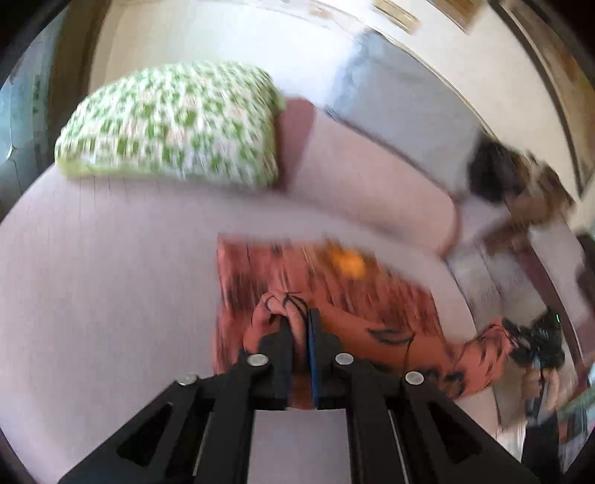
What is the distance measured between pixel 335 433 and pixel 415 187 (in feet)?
2.247

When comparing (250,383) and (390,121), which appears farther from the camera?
(390,121)

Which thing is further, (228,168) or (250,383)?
(228,168)

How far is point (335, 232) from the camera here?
518mm

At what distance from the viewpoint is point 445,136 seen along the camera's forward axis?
60.3 centimetres

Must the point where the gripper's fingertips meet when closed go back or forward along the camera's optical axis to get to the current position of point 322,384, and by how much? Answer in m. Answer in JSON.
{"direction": "back", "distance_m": 0.062}

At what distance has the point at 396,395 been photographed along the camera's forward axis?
6.3 cm

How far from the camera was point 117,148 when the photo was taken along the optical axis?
278mm

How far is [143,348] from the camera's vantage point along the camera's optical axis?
19.8 centimetres

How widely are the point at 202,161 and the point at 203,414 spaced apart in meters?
0.419

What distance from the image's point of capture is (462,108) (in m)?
0.527

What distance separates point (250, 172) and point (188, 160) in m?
0.128

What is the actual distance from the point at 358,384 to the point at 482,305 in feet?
2.699

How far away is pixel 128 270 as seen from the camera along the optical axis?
24.5cm

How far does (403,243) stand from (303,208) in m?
0.350

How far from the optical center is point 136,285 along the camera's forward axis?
24.0 cm

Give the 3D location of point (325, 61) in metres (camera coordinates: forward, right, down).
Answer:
(0.546, 0.092, -0.637)

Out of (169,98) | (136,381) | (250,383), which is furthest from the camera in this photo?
(169,98)

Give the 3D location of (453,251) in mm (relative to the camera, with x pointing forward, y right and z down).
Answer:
(764, 629, -19)

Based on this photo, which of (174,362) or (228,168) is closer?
(174,362)

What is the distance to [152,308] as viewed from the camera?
23.4 centimetres

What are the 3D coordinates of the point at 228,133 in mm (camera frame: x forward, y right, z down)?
(364, -126, -226)

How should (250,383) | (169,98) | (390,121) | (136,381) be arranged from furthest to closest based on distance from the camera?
(390,121)
(169,98)
(136,381)
(250,383)

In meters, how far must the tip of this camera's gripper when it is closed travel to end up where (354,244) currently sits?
0.422

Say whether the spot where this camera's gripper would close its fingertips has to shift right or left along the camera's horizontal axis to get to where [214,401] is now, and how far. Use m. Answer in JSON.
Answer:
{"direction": "left", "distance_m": 0.028}

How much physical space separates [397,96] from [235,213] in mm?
609

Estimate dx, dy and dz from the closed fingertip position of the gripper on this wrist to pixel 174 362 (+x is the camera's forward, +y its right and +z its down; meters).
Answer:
(0.076, -0.136, 0.084)
